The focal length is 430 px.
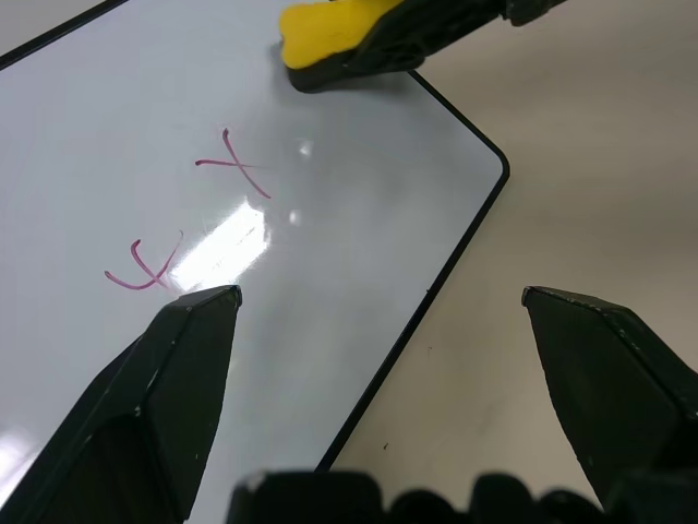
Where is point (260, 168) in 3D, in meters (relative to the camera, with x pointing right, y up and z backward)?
(-0.040, 0.043, -0.192)

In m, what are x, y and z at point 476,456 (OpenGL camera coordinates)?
(0.050, -0.076, -0.169)

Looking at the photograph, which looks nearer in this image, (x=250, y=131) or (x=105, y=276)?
(x=105, y=276)

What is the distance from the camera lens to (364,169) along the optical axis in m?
0.211

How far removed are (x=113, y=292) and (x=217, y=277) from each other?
0.123ft

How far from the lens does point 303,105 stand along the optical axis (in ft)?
0.688

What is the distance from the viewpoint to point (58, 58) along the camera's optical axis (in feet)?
0.576

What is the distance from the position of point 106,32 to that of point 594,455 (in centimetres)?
23.1

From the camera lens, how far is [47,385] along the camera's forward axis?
143 millimetres

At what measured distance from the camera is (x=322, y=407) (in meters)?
0.171

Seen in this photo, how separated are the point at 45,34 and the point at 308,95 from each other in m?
0.113

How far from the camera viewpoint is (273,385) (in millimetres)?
167

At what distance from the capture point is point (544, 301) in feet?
0.313

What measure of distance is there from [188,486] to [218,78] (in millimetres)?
181

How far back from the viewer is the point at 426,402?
0.180 meters

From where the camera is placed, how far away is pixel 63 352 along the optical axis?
0.482ft

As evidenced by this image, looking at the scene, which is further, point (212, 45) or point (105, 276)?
point (212, 45)

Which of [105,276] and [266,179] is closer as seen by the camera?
[105,276]

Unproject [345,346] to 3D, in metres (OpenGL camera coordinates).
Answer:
(-0.002, -0.035, -0.182)

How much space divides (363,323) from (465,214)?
8.4cm

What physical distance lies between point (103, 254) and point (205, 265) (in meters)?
0.037
